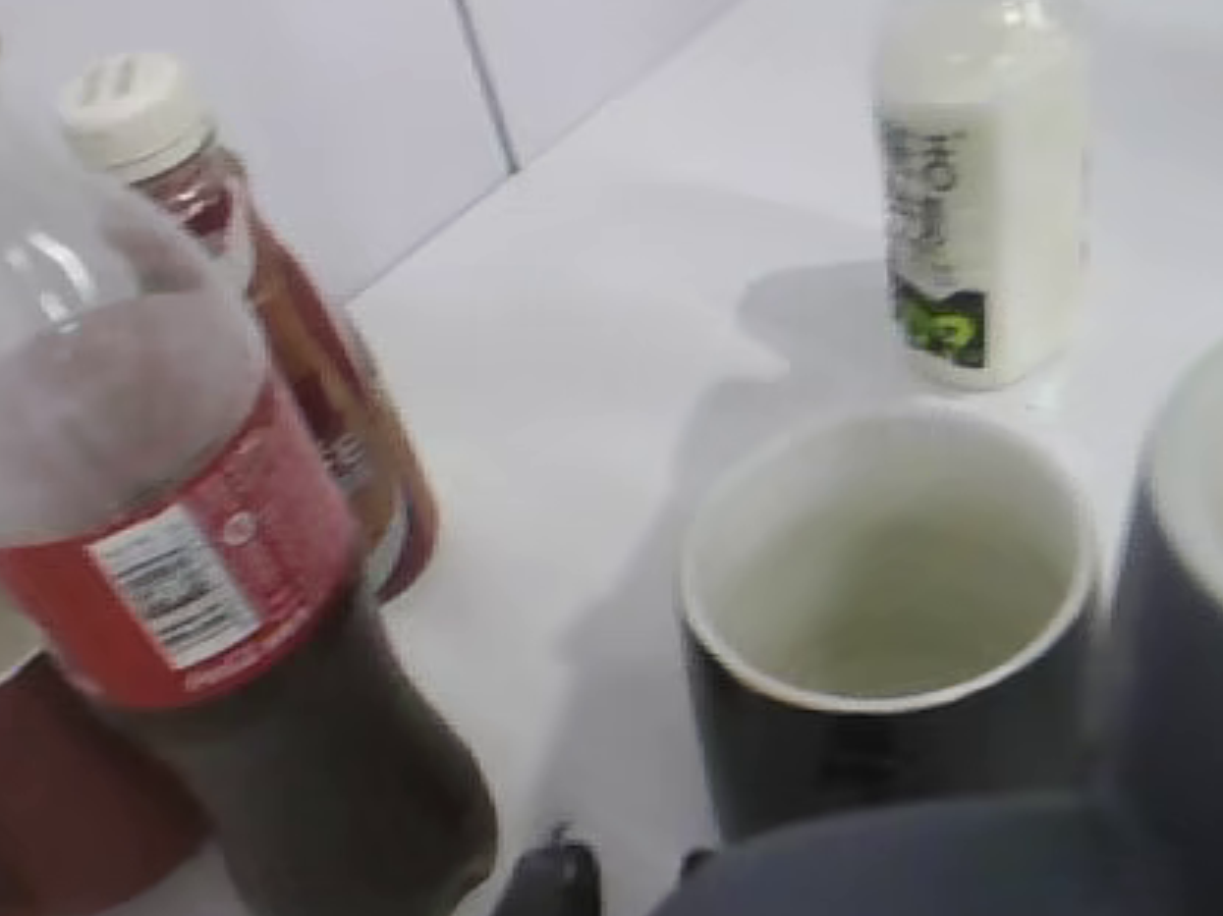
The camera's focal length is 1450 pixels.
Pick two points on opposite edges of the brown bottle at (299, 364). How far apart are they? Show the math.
True size ≈ 16.0 cm
Endpoints: (97, 62), (428, 557)
Apparent size = √((428 − 97)² + (557 − 62)²) = 595 px
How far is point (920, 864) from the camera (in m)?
0.08
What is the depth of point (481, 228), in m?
0.56
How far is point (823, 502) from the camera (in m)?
0.32
